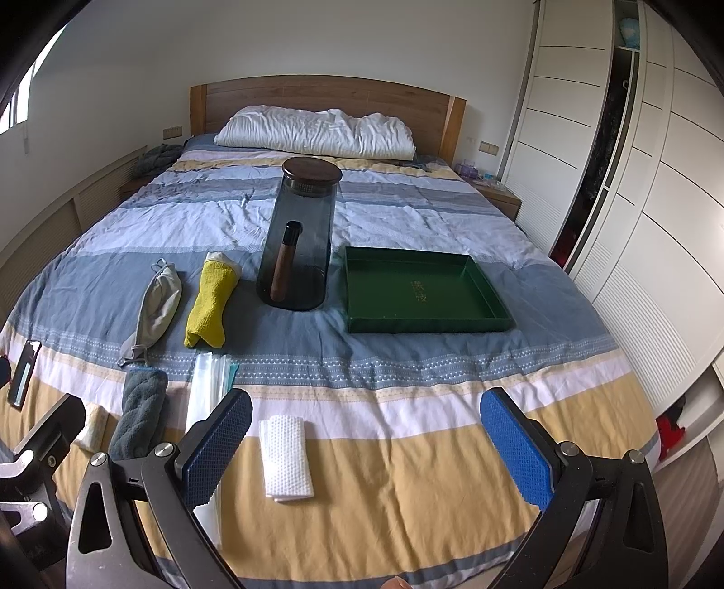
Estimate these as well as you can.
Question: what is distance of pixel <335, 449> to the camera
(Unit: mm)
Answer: 285 millimetres

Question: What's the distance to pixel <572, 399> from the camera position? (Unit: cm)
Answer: 36.4 centimetres

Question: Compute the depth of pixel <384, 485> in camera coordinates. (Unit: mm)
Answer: 259 millimetres

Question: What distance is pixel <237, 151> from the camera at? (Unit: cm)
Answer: 113.7 centimetres

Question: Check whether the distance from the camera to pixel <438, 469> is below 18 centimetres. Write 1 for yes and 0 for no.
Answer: 0

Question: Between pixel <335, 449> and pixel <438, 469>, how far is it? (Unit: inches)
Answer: 4.7 inches

